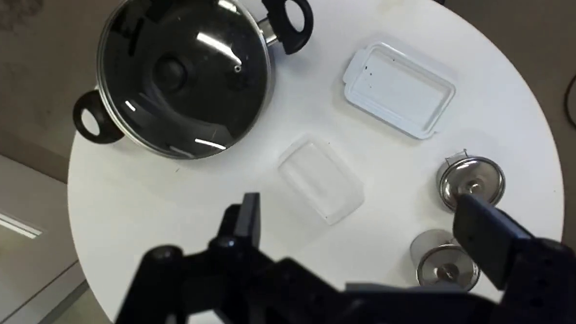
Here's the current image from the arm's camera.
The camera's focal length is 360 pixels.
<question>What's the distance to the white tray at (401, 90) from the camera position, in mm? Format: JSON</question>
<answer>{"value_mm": 575}</answer>
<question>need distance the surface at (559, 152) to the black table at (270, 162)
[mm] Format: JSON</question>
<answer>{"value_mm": null}</answer>
